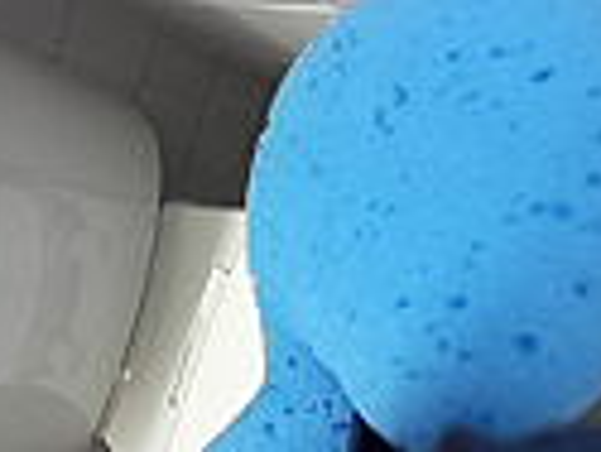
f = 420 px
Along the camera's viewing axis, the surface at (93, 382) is 333 millimeters out.
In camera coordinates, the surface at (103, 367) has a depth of 333 millimeters.
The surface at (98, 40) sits 421 millimeters from the camera.
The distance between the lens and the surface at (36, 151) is 278 millimeters.
